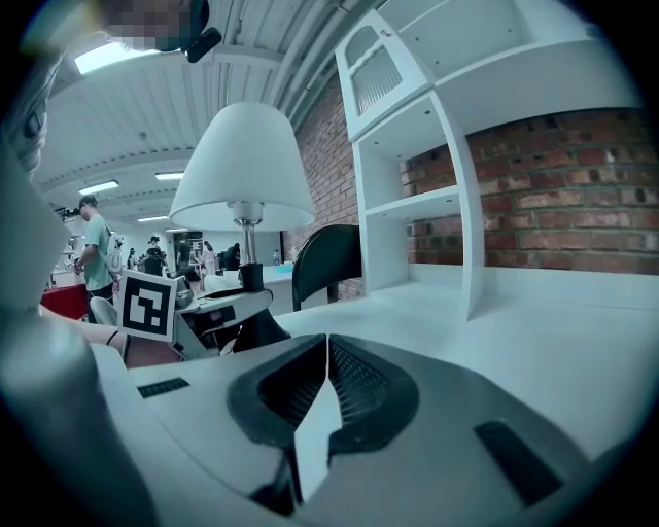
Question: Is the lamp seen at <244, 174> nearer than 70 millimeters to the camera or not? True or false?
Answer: false

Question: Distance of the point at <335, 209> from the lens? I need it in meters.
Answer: 1.101 meters

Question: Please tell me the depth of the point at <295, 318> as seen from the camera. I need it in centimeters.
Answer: 34.6 centimeters

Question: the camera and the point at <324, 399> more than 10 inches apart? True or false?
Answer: false

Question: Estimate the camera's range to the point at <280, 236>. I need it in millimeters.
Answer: 2326 millimeters

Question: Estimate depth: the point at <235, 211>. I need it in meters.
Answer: 0.206 meters

